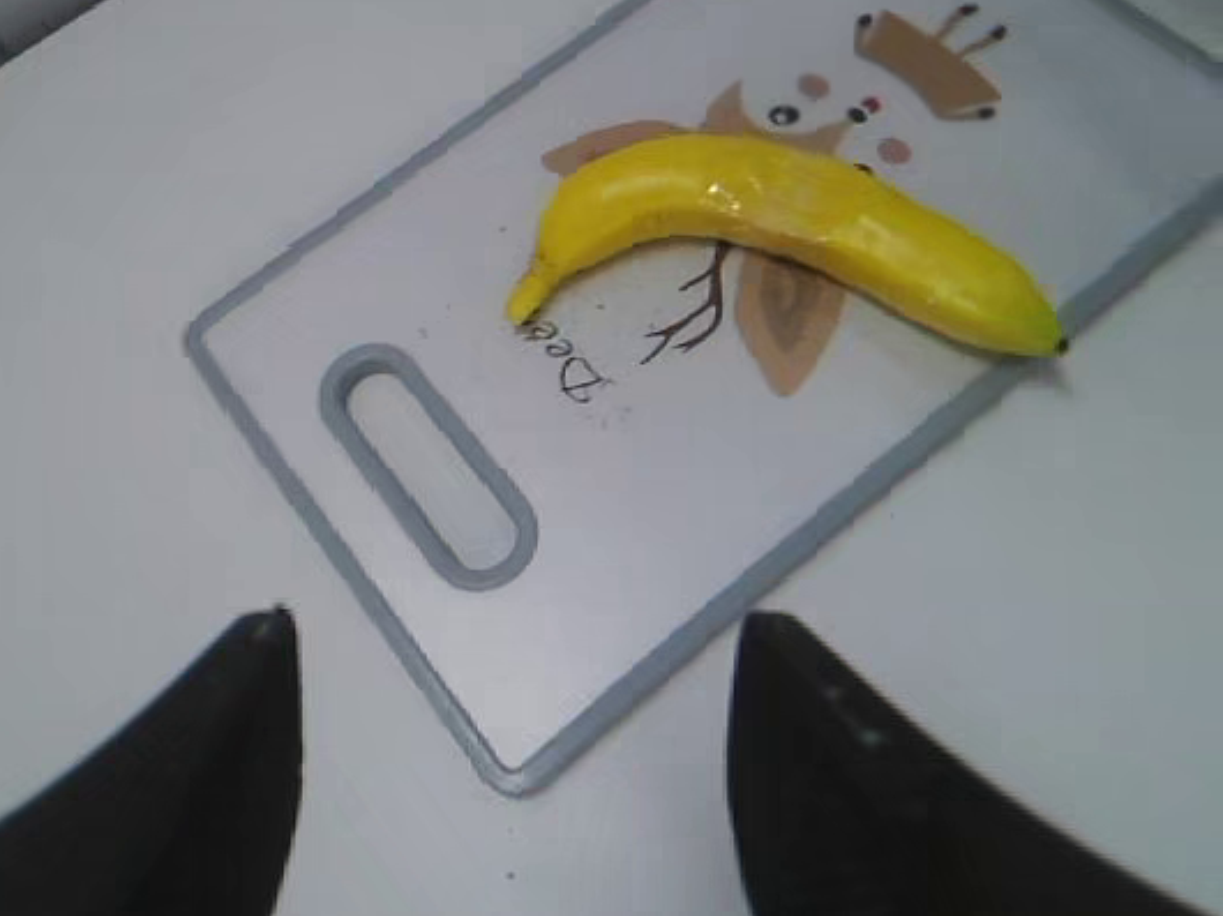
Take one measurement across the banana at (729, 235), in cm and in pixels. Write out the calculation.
Actual size ≈ 15.6 cm
Endpoints: (541, 223), (1004, 253)
Size in pixels = √((1004 − 541)² + (253 − 223)²) = 464 px
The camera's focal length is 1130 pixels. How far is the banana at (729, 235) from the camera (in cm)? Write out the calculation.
Depth = focal length × actual size ÷ size in pixels = 1130 × 15.6 ÷ 464 = 38.0 cm
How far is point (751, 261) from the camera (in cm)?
42.0
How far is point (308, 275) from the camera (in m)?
0.46
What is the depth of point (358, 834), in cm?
37.2
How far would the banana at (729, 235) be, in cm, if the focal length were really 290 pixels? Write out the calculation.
Depth = focal length × actual size ÷ size in pixels = 290 × 15.6 ÷ 464 = 9.8 cm
